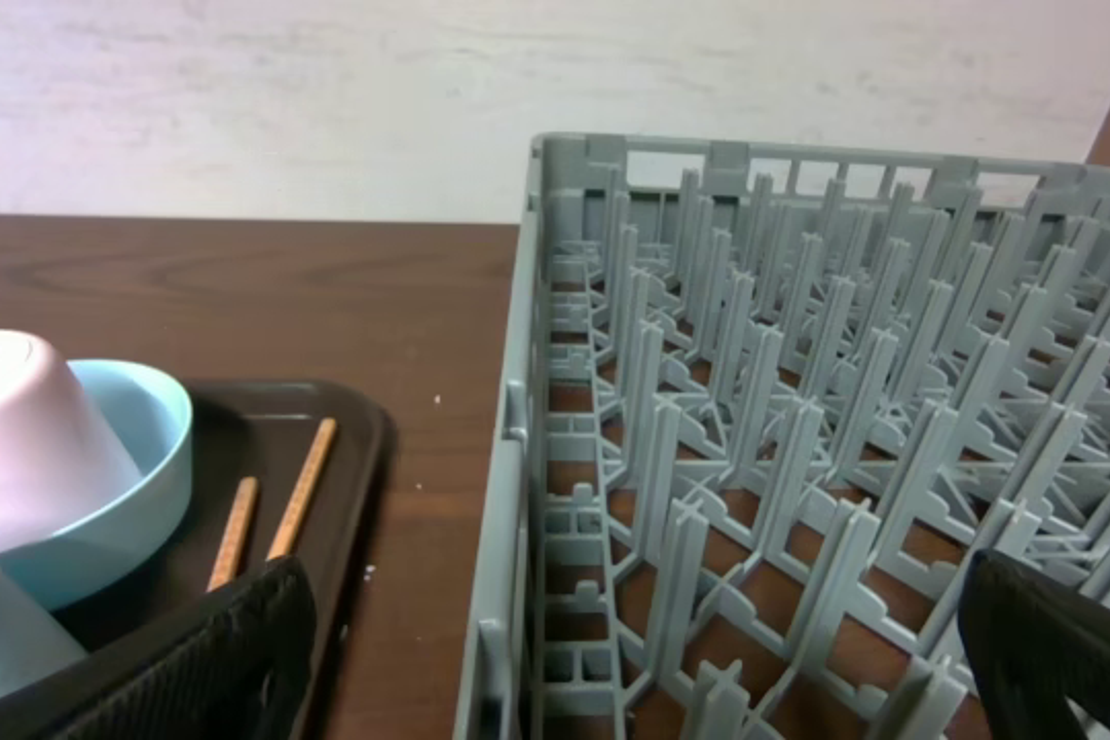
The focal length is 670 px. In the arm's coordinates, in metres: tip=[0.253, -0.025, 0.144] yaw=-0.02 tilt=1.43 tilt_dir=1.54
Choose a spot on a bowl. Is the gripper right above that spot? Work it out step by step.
Bowl: at (66, 564)
Where the gripper would land: below the picture
Offset right in the picture ≈ -0.197 m
Offset up in the picture ≈ 0.103 m
Picture right, in the arm's axes = (cos(yaw), sin(yaw)) = (cos(-0.02), sin(-0.02)) = (1.000, -0.020)
Picture up, in the arm's axes = (-sin(yaw), cos(yaw)) = (0.020, 1.000)
Move = offset right × picture right + offset up × picture up = -0.197 × (1.000, -0.020) + 0.103 × (0.020, 1.000) = (-0.195, 0.107) m
New position = tip + move = (0.253, -0.025) + (-0.195, 0.107) = (0.058, 0.082) m
Distance to move = √((-0.195)² + 0.107²) = 0.222 m
Lined up (within 0.02 m)? 0.222 ≥ 0.02, so no
